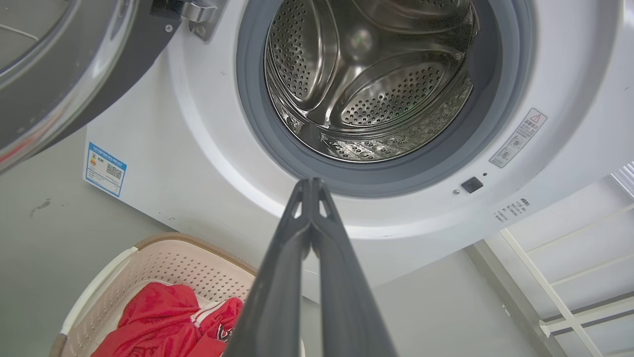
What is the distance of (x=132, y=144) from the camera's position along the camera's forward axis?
379 millimetres

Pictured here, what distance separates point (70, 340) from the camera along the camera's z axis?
0.250 meters

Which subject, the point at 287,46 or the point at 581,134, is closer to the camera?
the point at 581,134

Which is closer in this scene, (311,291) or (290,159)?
(290,159)

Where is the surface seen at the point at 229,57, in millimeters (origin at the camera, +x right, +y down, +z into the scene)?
(-106, -142, 300)

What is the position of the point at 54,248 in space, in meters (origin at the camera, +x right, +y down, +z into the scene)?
(-0.437, 0.126, 0.390)

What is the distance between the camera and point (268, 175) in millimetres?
405

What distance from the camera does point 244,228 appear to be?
1.523ft

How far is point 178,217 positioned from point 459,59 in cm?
74.6

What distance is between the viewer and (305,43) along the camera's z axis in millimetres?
632

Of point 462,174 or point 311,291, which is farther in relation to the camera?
point 311,291

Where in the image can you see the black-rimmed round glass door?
(75, 84)

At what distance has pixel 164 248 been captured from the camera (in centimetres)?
38.4

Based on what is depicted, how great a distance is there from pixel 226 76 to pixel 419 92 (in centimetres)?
55.0

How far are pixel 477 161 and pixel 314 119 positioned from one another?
0.492 metres

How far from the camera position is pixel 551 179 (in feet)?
1.028

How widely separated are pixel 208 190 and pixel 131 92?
0.180 metres

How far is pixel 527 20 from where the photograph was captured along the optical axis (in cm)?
23.2
